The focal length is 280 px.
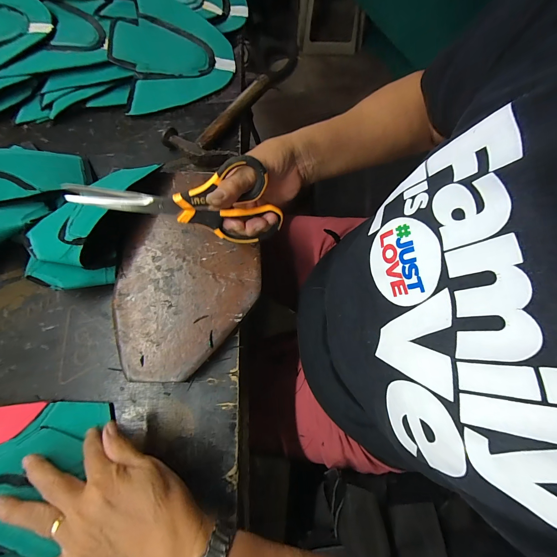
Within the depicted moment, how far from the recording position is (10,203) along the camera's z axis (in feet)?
1.060

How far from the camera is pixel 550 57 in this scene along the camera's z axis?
155 mm

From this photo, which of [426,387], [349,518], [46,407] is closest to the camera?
[426,387]

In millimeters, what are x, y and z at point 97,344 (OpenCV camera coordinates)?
(-217, 79, 335)

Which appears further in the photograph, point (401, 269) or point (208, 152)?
point (208, 152)

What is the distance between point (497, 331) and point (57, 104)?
620mm

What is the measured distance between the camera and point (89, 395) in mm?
314

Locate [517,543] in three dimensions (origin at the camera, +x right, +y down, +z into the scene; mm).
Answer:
(138, 153, 161)

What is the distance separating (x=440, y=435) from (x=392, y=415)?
1.68 inches

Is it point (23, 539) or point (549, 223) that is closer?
point (549, 223)

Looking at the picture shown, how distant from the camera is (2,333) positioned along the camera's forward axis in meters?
0.338

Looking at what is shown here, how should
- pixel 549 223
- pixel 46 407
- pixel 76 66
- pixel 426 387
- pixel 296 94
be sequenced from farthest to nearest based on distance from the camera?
1. pixel 296 94
2. pixel 76 66
3. pixel 46 407
4. pixel 426 387
5. pixel 549 223

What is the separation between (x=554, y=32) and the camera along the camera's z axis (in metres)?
0.155

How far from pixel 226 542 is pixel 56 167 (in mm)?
459

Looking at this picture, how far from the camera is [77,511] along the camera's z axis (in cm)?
21.5

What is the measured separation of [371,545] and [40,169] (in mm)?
602

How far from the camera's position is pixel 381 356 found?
0.746ft

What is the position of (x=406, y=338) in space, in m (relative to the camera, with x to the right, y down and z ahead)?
(0.098, 0.046, 0.212)

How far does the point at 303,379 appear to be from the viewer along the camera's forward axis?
16.27 inches

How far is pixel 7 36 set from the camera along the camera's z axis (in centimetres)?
42.3

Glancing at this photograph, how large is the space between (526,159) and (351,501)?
15.73 inches

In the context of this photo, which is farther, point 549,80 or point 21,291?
point 21,291

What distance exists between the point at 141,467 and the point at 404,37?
2.159 meters
